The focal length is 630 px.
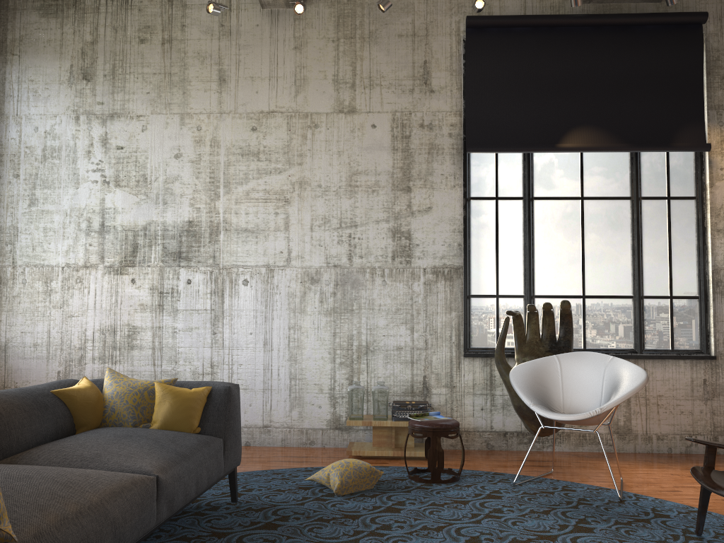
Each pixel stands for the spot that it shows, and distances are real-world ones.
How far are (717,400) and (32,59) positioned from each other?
26.4 ft

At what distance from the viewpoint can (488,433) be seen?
6.36 meters

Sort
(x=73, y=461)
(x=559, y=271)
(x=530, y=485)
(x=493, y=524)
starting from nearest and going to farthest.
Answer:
1. (x=73, y=461)
2. (x=493, y=524)
3. (x=530, y=485)
4. (x=559, y=271)

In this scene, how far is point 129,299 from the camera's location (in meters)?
6.63

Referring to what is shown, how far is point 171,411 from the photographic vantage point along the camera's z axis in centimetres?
383

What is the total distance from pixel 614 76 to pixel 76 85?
574 cm

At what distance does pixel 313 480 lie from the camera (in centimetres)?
475

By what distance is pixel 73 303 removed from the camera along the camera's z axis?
21.8 feet

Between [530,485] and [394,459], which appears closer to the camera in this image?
[530,485]

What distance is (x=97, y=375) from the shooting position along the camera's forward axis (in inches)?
259

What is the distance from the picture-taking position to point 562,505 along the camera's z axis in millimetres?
4281

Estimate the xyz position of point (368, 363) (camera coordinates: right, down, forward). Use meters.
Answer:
(0.06, 0.74, 6.47)

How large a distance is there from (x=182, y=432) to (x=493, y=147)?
4.27m

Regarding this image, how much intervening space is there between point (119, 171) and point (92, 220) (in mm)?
603

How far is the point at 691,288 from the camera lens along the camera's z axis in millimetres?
6471

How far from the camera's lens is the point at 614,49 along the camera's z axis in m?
6.53

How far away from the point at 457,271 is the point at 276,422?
2.44 metres

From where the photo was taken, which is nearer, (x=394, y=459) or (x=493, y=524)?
(x=493, y=524)

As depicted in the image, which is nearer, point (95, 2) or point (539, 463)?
point (539, 463)

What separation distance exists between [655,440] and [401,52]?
4766mm

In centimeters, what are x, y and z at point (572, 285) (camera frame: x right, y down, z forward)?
(219, -7, 653)

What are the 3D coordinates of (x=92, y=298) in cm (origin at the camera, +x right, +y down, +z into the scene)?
(-286, 7, 664)

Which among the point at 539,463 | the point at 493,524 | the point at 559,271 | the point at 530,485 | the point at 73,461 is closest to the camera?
the point at 73,461
